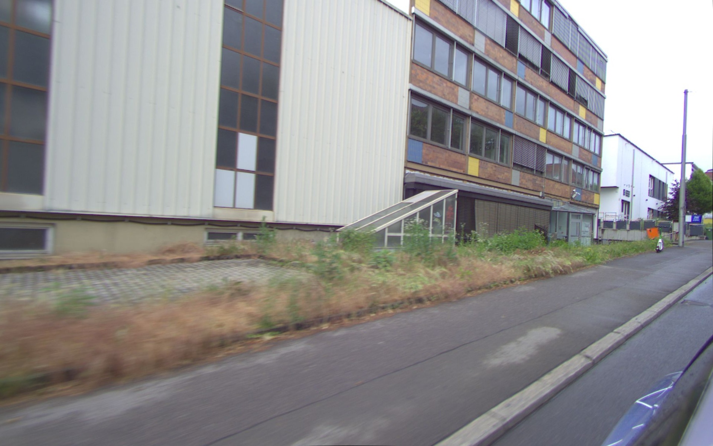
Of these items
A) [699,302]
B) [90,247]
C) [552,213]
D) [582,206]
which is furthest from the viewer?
[582,206]

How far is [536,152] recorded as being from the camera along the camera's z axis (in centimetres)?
2478

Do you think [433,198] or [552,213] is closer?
[433,198]

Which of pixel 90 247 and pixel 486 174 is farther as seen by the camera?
pixel 486 174

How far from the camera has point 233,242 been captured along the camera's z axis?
1095 centimetres

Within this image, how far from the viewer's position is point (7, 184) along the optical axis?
318 inches

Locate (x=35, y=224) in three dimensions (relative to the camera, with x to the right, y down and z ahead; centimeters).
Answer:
(-730, 12, 851)

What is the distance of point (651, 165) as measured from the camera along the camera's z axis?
46.0 m

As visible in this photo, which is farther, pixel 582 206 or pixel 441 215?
pixel 582 206

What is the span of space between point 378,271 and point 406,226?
153 inches

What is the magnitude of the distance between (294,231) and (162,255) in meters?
4.35

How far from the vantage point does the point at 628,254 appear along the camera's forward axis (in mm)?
14135

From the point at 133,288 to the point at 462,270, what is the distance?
5.91 meters

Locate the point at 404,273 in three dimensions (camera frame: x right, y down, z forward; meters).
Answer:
(1.04, 1.05, 7.32)

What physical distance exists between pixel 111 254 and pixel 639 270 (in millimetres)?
13936

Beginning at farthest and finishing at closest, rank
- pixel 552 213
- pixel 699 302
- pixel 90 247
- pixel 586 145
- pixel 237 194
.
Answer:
1. pixel 586 145
2. pixel 552 213
3. pixel 237 194
4. pixel 90 247
5. pixel 699 302

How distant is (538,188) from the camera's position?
82.7 feet

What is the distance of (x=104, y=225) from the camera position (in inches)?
366

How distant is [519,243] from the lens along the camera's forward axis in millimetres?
14068

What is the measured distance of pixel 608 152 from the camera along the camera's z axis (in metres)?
38.2

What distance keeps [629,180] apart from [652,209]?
36.6 feet

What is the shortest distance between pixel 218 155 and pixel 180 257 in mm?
3141

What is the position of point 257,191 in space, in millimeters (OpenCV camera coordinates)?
(-3047, -832, 11935)
